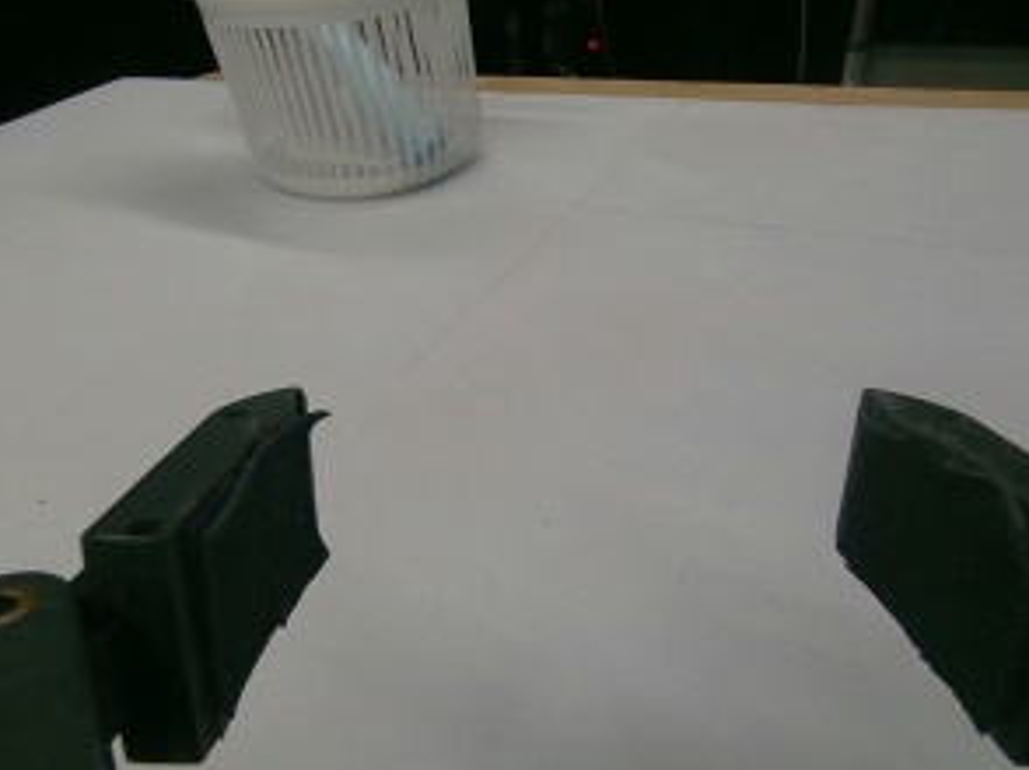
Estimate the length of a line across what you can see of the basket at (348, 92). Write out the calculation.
True size ≈ 11.7 cm
Opposite edges: (232, 98), (477, 98)
Apparent size = 477 - 232 = 245 px
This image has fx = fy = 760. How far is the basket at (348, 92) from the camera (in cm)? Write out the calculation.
Distance from the camera = focal length * true size / apparent size = 760 * 11.7 / 245 = 36.3 cm
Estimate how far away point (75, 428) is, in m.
0.247
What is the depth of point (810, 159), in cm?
34.3
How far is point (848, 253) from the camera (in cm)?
27.5
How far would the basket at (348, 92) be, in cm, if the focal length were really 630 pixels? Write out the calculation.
Distance from the camera = focal length * true size / apparent size = 630 * 11.7 / 245 = 30.1 cm
